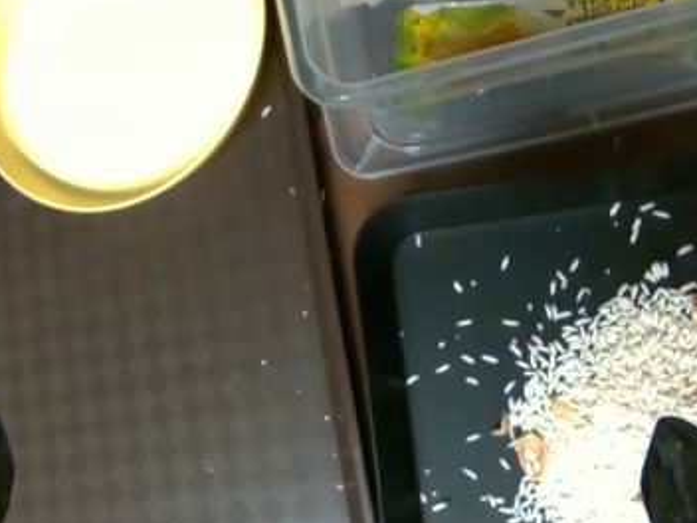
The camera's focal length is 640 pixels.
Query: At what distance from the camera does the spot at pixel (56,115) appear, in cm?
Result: The depth is 35.7 centimeters.
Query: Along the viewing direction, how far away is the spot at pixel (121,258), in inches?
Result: 13.5 inches.
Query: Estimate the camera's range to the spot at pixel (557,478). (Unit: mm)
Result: Its depth is about 279 millimeters.
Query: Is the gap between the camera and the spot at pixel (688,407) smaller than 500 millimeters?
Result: yes
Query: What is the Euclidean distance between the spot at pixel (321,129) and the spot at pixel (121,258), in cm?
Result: 12.8 centimeters
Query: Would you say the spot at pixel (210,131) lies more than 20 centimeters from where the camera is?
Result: yes
